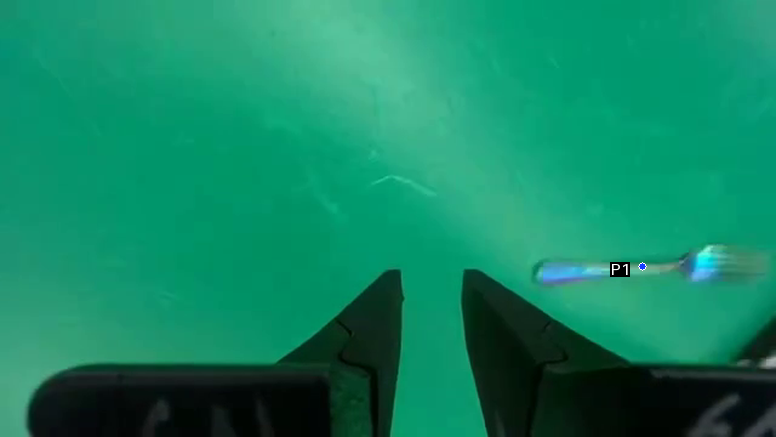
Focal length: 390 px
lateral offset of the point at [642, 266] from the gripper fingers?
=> My estimate is 19.2 cm right.
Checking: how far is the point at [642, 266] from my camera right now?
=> It's roughly 31.6 cm from the lens.
